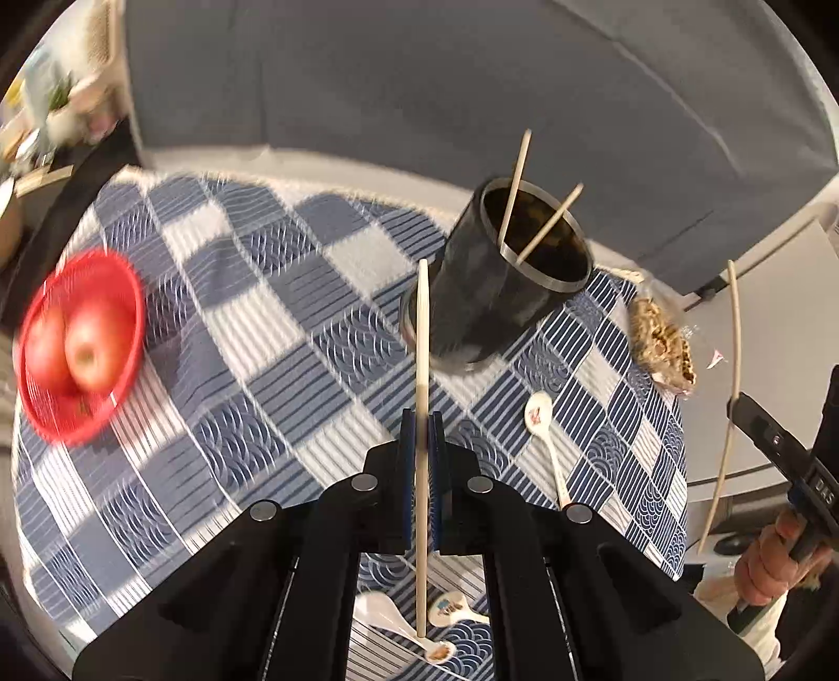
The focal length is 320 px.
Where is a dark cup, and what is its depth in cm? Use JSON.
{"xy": [485, 299], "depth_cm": 21.9}
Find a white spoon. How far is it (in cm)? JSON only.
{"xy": [540, 407], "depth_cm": 33.5}
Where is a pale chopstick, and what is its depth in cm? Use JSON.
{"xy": [560, 211], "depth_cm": 22.8}
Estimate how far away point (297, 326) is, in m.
0.286
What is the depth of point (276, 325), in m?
0.280
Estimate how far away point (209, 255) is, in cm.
27.6
